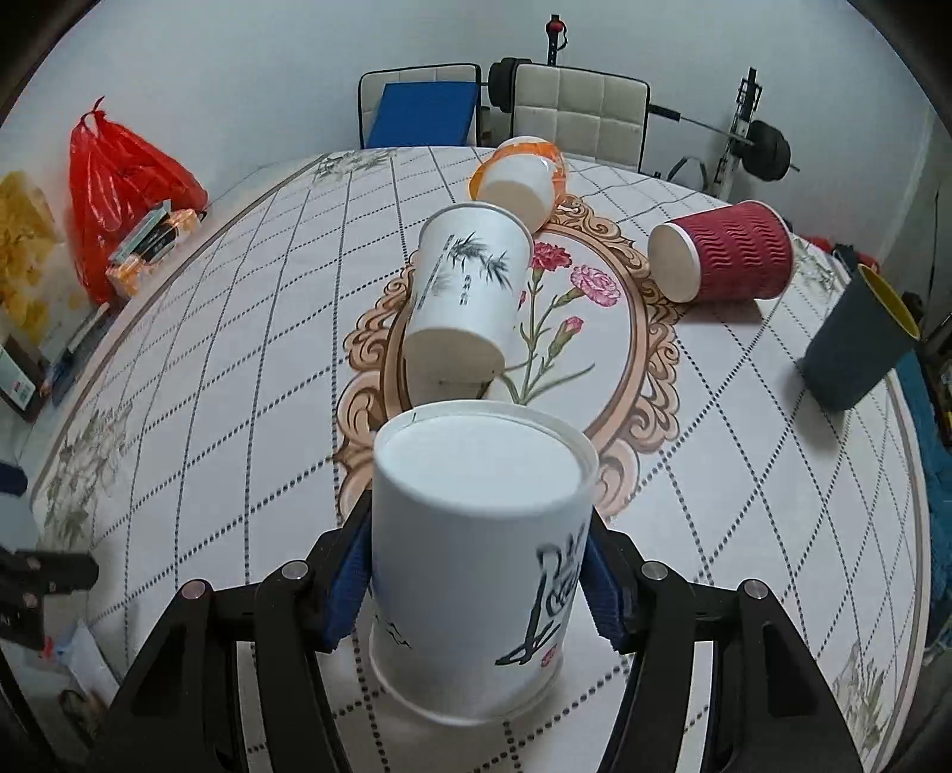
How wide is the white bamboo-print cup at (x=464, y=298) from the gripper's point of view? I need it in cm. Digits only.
6

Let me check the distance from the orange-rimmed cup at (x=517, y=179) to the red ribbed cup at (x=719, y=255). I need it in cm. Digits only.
16

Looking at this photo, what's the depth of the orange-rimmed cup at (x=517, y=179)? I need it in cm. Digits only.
25

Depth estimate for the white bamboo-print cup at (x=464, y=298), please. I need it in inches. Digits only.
7

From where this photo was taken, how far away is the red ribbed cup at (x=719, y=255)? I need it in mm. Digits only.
203

